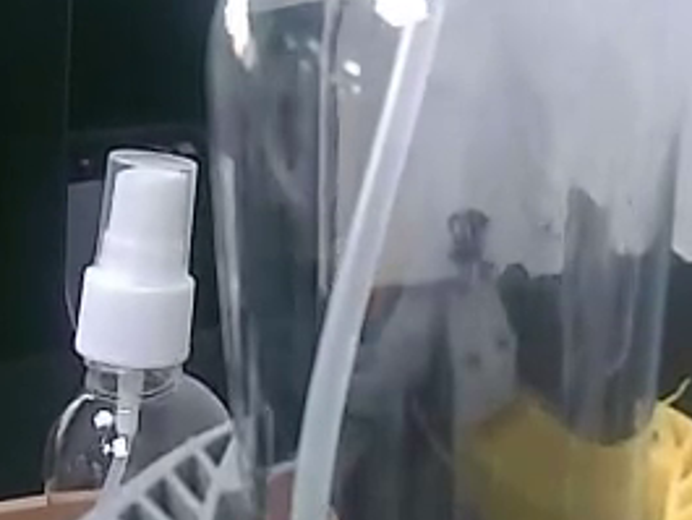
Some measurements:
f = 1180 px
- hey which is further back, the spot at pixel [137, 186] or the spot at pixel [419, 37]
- Probably the spot at pixel [137, 186].
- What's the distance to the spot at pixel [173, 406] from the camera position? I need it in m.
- Roughly 0.248 m.
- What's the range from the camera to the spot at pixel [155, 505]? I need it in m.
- Somewhere near 0.108 m.
